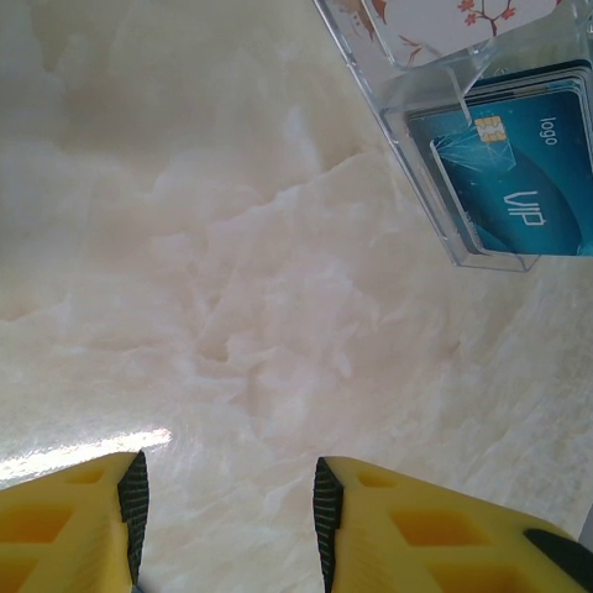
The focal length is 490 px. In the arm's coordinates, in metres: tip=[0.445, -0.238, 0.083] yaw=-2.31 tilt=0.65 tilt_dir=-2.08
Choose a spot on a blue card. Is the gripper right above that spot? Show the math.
Blue card: pixel (517, 169)
Going straight down, the gripper lands at: (102, 362)
Offset right in the picture ~ 0.150 m
Offset up in the picture ~ 0.053 m
Picture right, in the arm's axes = (cos(yaw), sin(yaw)) = (cos(-2.31), sin(-2.31)) = (-0.674, -0.739)
Picture up, in the arm's axes = (-sin(yaw), cos(yaw)) = (0.739, -0.674)
Move = offset right * picture right + offset up * picture up = 0.150 * (-0.674, -0.739) + 0.053 * (0.739, -0.674) = (-0.062, -0.147) m
Target = tip + move = (0.445, -0.238) + (-0.062, -0.147) = (0.383, -0.385) m
Distance to move = sqrt((-0.062)**2 + (-0.147)**2) = 0.160 m
Lined up (within 0.02 m)? 0.160 >= 0.02, so no
